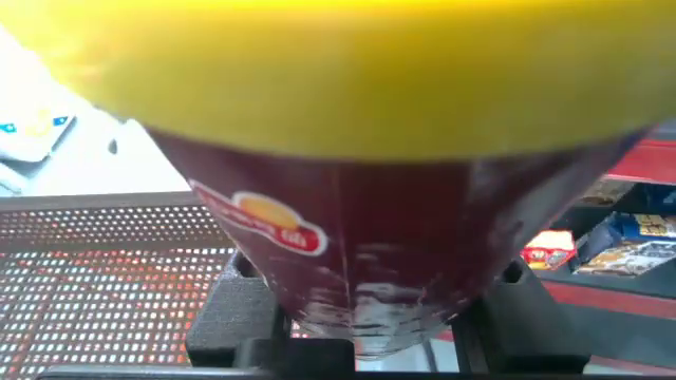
Along the camera's viewing axis, the point at [129, 350] is 15 in out.
The point at [547, 265] is at a depth of 26 in.
Taking depth into account, the point at [148, 331] and the point at [129, 350] are 1 in apart.
From the viewpoint of this photo, the point at [148, 331] is 15 in away.
